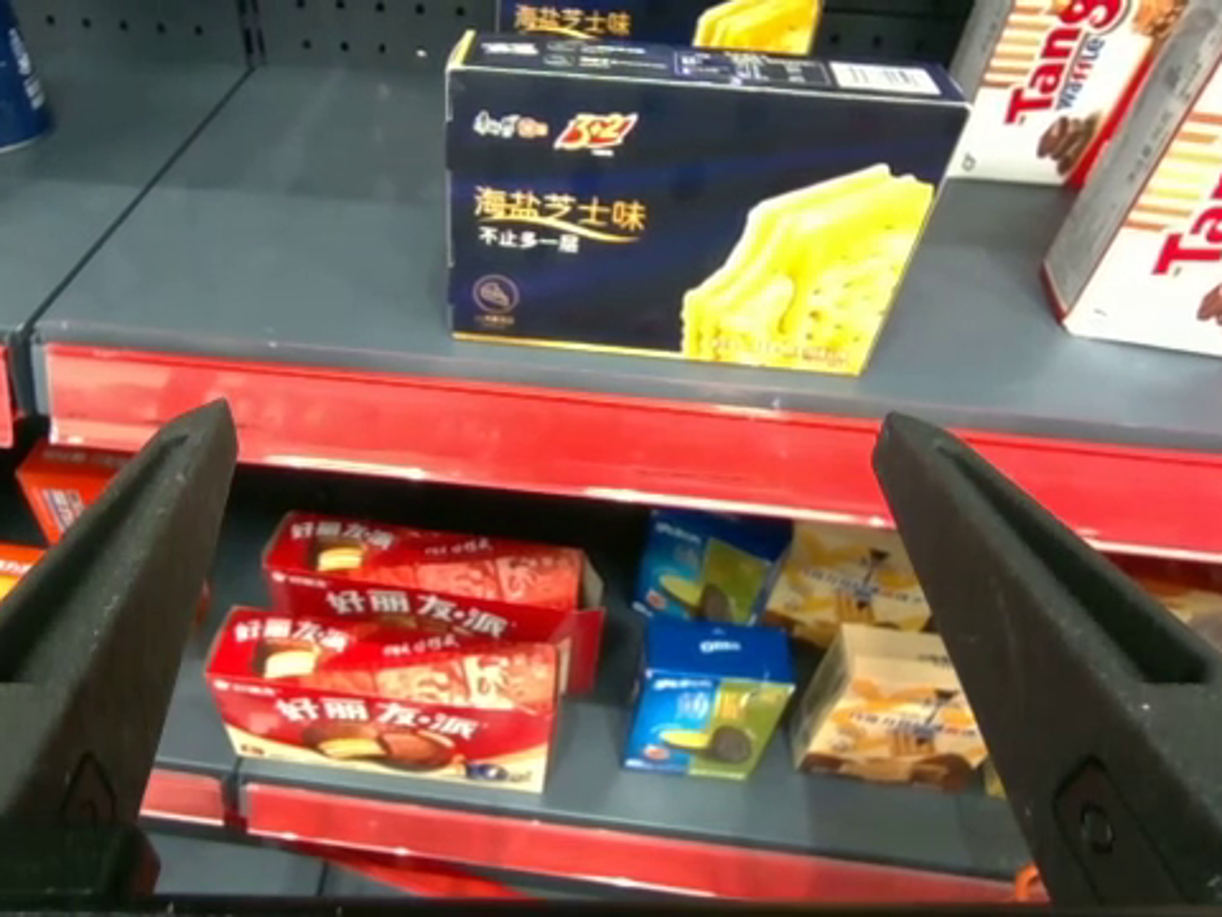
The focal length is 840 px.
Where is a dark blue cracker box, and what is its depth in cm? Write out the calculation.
Location: (696, 187)
Edge pixels: (450, 187), (922, 221)
Size in pixels = √((922 − 450)² + (221 − 187)²) = 473 px
Physical size ≈ 13.8 cm
Depth = focal length × physical size ÷ size in pixels = 840 × 13.8 ÷ 473 = 24.5 cm
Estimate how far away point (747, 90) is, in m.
0.22
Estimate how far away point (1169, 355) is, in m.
0.30
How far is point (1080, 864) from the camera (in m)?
0.08
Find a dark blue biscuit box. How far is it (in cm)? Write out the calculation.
Location: (719, 676)
Edge pixels: (637, 691), (782, 708)
Size in pixels = √((782 − 637)² + (708 − 691)²) = 146 px
Physical size ≈ 8.2 cm
Depth = focal length × physical size ÷ size in pixels = 840 × 8.2 ÷ 146 = 47.2 cm
